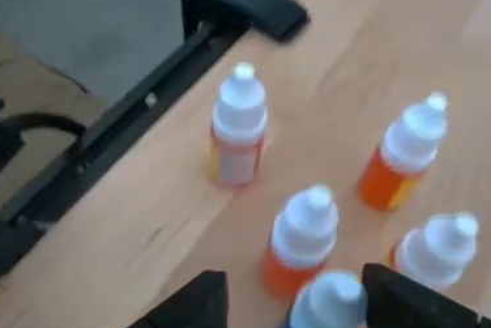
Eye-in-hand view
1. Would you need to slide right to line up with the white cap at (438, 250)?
Yes
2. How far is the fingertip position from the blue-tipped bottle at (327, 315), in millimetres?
14 millimetres
